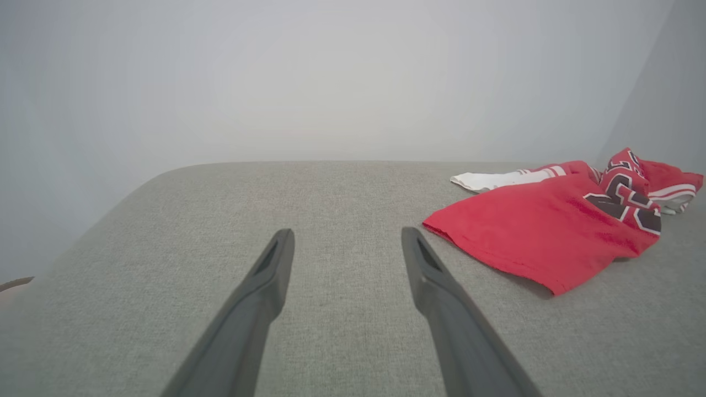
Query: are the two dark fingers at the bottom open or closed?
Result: They're open, with a clear gap between the tips.
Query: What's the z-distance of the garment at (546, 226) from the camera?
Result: 26.3 cm
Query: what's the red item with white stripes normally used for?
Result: It looks like something to wear, probably a sports-style top.
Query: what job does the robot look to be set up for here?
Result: probably handling or folding clothing
